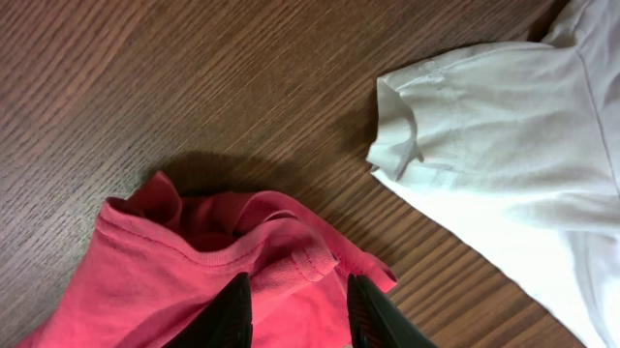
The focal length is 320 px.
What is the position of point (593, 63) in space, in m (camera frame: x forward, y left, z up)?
(0.141, -0.129, 0.050)

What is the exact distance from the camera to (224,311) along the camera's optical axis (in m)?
0.067

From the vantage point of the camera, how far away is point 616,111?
0.148 m

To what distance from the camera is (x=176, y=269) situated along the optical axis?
0.134 metres

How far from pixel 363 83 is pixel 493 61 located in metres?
0.058

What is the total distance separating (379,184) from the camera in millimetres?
160

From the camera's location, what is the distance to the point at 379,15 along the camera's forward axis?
13.9cm

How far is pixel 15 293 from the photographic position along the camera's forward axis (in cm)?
17.3

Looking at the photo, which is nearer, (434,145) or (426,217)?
(434,145)

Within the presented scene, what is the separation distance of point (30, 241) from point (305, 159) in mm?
153

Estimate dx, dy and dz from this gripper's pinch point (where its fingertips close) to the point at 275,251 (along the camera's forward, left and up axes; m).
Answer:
(0.041, 0.013, 0.001)

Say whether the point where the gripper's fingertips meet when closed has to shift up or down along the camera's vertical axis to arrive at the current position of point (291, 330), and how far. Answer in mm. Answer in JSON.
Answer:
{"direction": "down", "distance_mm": 53}

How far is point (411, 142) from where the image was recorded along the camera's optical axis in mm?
136

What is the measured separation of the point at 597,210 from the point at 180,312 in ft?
0.683

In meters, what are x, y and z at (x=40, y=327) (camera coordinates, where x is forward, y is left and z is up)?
(0.175, 0.149, -0.087)

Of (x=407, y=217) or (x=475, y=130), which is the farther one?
(x=407, y=217)

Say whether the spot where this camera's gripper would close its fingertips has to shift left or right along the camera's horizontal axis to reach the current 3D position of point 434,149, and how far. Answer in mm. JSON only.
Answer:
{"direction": "right", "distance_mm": 53}

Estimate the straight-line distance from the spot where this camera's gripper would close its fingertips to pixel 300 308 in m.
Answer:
0.083

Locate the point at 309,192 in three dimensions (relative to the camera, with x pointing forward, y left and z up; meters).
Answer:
(0.160, -0.001, -0.010)

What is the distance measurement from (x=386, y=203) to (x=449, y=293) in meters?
0.068

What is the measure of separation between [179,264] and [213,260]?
1.5 cm

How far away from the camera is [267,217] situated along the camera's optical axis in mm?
140

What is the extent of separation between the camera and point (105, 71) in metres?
0.143

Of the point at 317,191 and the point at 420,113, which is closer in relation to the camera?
the point at 420,113

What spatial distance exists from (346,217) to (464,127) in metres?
0.070
